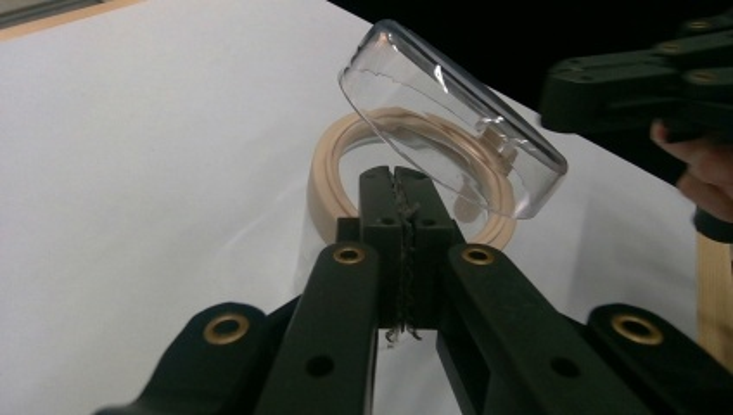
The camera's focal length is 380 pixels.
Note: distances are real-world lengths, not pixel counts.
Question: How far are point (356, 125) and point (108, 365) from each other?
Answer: 15cm.

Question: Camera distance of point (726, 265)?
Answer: 29cm.

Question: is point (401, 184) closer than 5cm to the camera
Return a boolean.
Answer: False

